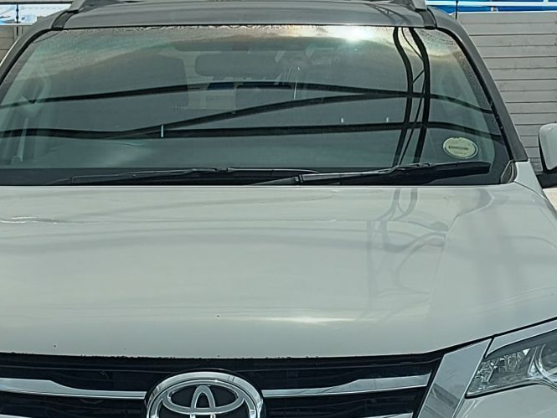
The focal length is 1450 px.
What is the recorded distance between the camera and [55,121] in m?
3.98

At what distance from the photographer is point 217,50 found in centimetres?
419

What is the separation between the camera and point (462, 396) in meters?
2.56

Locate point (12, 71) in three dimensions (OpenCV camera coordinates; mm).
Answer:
(-771, -398, 4224)

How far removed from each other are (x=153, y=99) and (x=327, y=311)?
1.51 m

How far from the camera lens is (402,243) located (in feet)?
9.83

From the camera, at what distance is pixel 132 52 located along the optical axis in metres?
4.21

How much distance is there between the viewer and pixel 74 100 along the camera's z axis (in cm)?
404

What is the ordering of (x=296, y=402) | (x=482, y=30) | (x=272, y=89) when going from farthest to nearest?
(x=482, y=30), (x=272, y=89), (x=296, y=402)

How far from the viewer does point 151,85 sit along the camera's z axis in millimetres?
4051

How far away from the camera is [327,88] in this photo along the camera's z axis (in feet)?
13.2

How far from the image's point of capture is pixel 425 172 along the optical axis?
3.62 metres

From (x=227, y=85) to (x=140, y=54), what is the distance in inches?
12.8

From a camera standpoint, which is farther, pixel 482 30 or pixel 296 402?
pixel 482 30

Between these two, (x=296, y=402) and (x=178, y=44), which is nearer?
(x=296, y=402)

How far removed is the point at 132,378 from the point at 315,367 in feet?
1.06

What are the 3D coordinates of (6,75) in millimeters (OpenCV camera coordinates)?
(-784, -383, 4192)

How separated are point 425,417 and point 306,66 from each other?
177 cm

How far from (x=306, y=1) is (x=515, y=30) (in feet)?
65.3

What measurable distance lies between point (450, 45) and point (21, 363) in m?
2.15

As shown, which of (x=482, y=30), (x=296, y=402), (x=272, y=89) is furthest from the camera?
(x=482, y=30)

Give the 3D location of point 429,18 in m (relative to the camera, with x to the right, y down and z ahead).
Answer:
(0.46, -0.58, 4.50)
